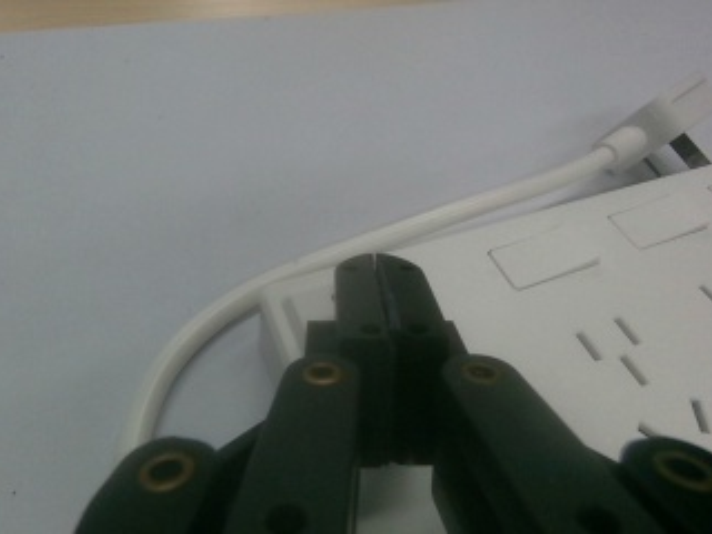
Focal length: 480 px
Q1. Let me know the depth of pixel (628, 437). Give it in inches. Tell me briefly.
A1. The camera is separated from pixel (628, 437) by 3.5 in.

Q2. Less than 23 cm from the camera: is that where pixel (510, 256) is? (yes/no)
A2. Yes

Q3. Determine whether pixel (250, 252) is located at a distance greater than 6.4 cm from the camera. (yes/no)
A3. Yes

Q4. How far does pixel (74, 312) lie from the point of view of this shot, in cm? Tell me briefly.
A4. Pixel (74, 312) has a depth from the camera of 13.5 cm.

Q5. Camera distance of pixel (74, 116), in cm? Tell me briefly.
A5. Pixel (74, 116) sits 18.2 cm from the camera.

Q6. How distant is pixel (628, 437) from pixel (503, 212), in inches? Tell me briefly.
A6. In the real scene, pixel (503, 212) and pixel (628, 437) are separated by 4.1 in, point to point.

